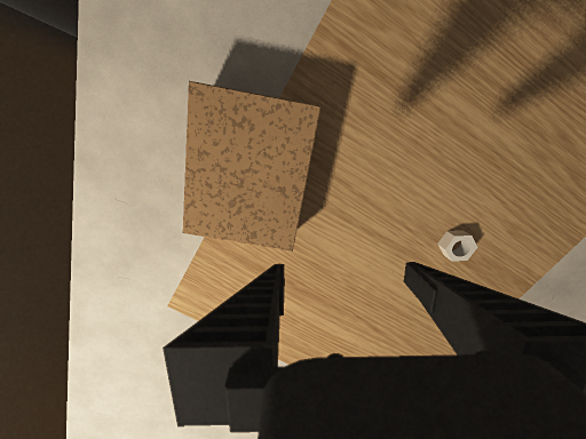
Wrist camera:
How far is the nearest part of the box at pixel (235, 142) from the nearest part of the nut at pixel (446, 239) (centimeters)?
Approx. 14.1 cm
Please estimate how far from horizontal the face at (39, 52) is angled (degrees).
Approx. 90°
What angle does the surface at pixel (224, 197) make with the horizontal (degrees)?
Approx. 0°
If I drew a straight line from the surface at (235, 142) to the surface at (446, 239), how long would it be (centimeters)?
Approx. 20.9 cm
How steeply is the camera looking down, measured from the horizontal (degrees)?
Approx. 72°
